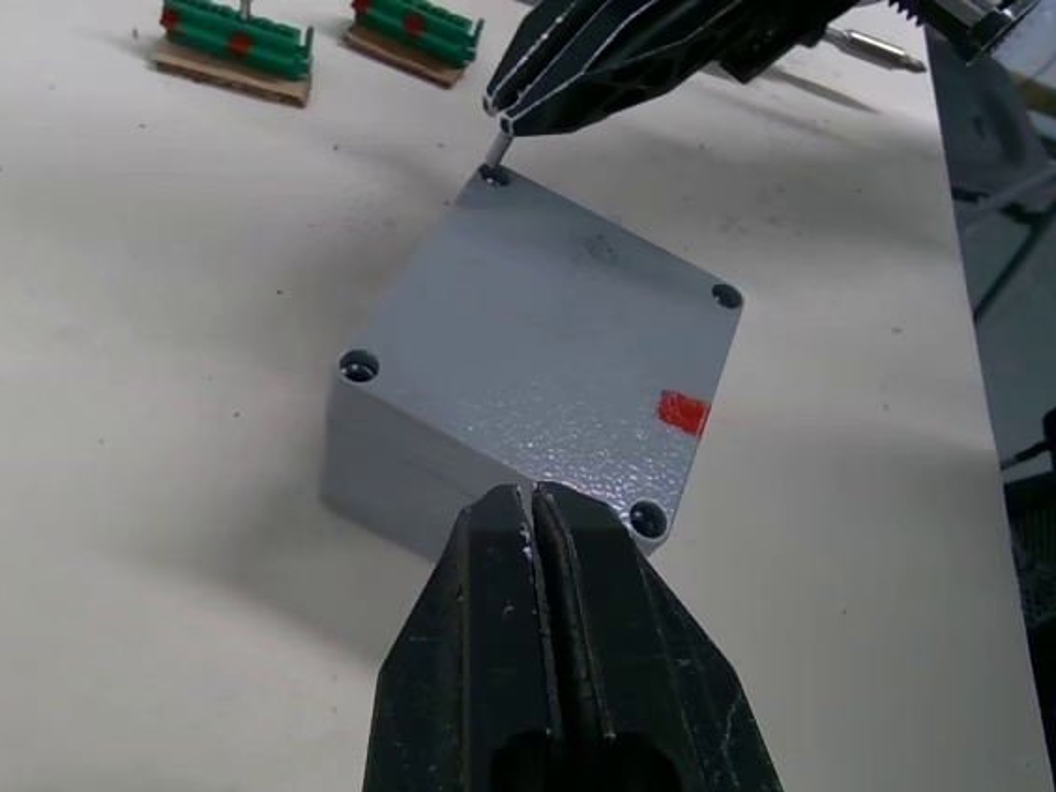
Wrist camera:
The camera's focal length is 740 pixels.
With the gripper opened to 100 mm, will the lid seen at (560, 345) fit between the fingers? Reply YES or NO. YES.
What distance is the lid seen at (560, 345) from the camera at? 155 mm.
